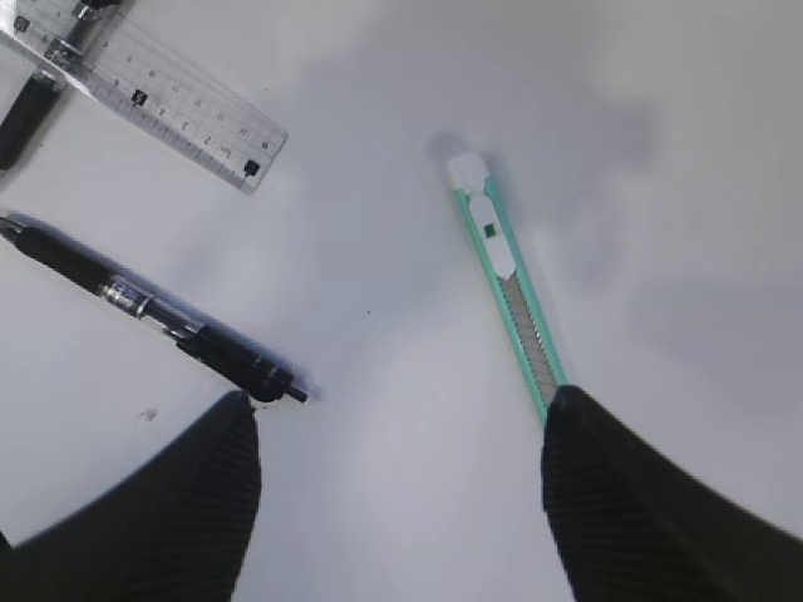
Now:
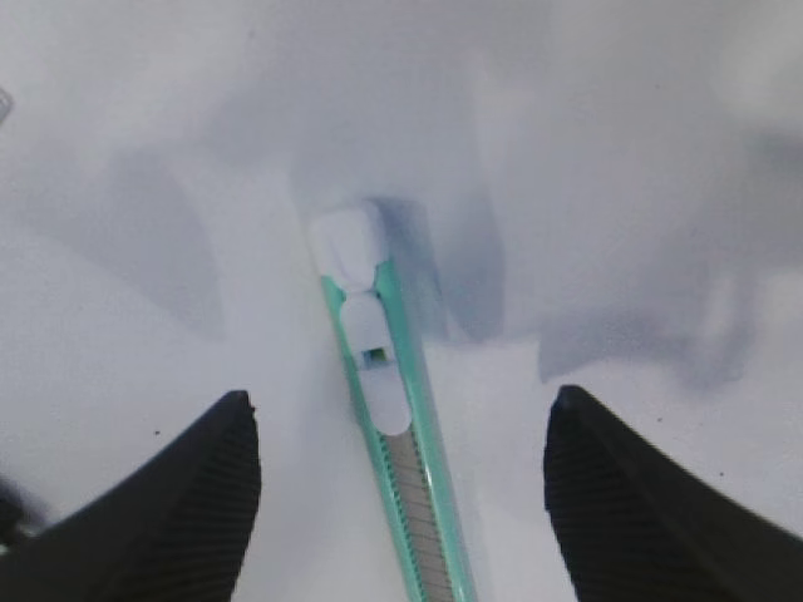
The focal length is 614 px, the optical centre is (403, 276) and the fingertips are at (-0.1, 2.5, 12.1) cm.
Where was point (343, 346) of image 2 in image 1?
[472, 225]
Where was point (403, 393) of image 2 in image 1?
[509, 251]
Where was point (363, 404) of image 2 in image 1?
[486, 260]
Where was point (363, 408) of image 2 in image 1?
[486, 262]
